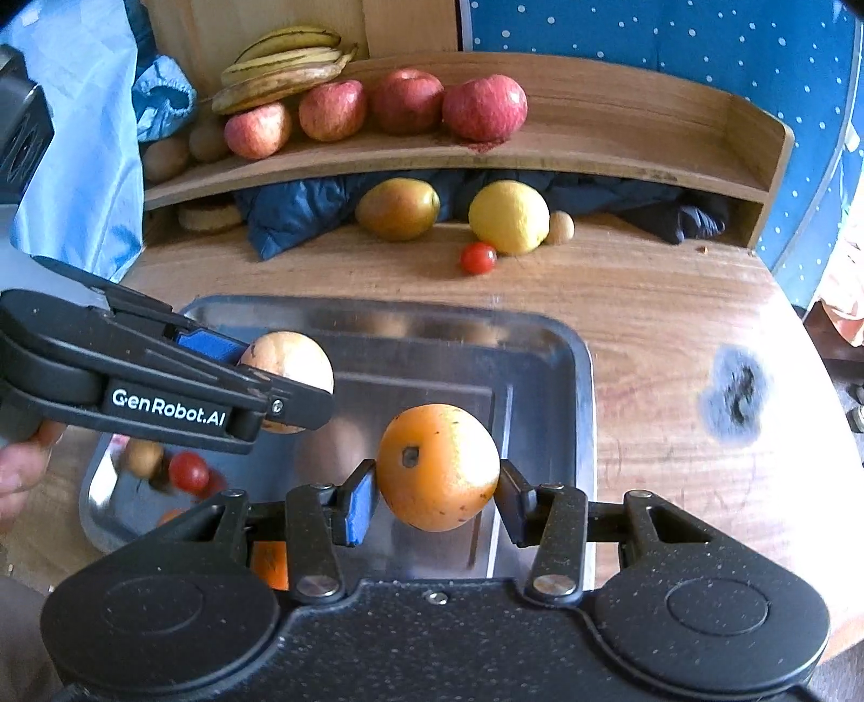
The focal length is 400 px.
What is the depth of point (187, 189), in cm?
30.7
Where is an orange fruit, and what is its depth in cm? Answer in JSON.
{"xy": [438, 467], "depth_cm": 11.5}
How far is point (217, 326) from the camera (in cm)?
26.9
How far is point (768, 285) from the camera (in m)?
0.263
